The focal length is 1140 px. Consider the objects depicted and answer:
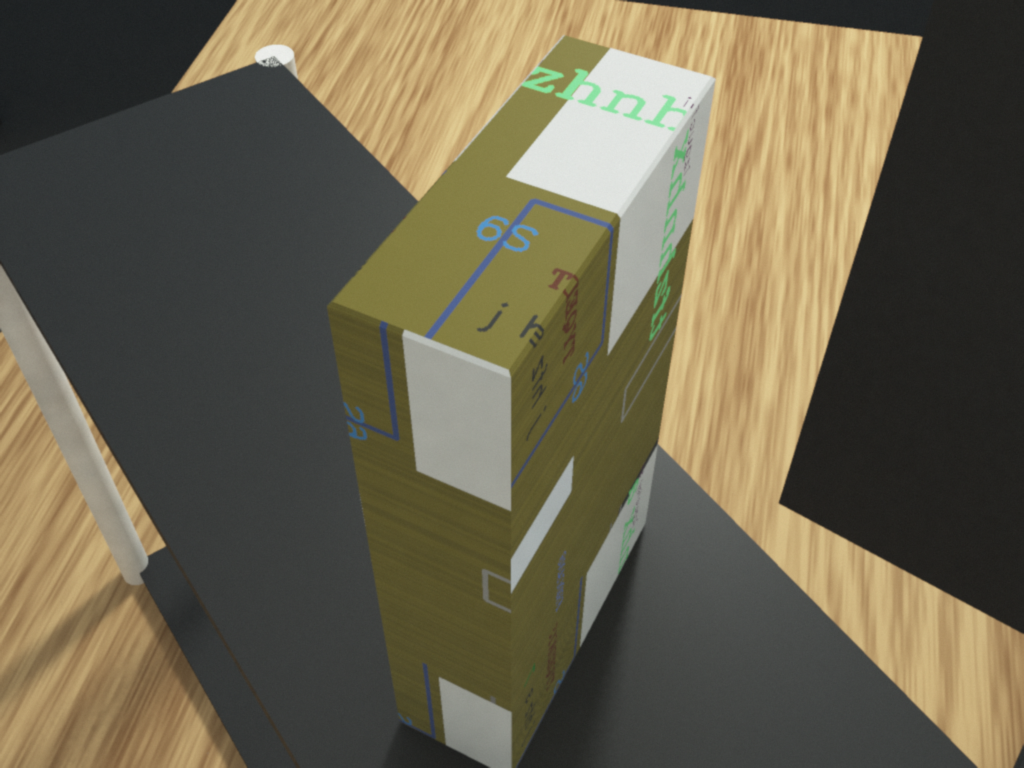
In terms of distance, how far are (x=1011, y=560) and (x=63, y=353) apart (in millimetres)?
441

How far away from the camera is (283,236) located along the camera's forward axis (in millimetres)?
456

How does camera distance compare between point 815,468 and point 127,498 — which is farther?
point 127,498

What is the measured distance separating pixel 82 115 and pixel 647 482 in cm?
204.8

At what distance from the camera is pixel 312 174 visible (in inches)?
18.94

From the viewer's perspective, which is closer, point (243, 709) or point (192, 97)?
point (192, 97)

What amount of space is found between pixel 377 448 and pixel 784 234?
2.518 ft

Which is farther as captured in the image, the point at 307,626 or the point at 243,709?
the point at 243,709

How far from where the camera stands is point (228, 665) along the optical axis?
2.198 ft

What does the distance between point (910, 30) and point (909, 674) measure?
76.85 inches

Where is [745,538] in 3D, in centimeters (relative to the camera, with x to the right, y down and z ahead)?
(7.4, 4.9, 36.2)

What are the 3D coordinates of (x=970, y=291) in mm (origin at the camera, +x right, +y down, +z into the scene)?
(189, -38, 470)

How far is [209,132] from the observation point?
500mm

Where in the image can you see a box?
[520, 385]

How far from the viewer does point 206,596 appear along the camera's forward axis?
34.9cm

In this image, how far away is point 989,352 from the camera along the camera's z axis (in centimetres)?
48.4

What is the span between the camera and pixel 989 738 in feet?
2.142

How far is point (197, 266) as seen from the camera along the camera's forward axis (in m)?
0.444
